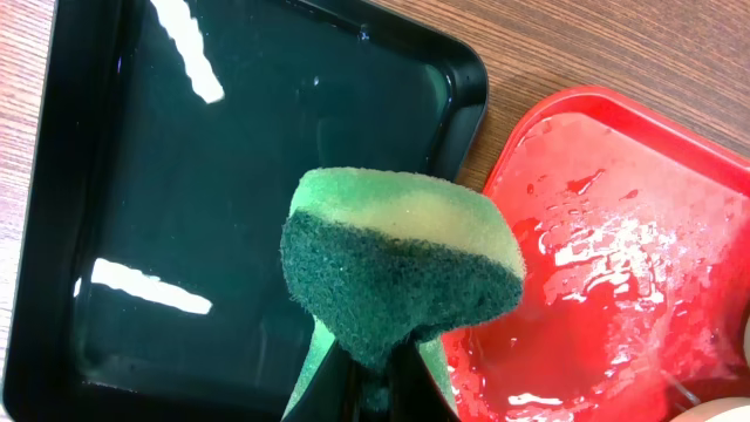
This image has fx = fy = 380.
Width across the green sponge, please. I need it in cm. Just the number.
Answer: 5.2
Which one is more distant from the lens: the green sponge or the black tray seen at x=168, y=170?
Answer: black tray
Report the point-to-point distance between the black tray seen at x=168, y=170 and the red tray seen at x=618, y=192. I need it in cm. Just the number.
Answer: 27.8
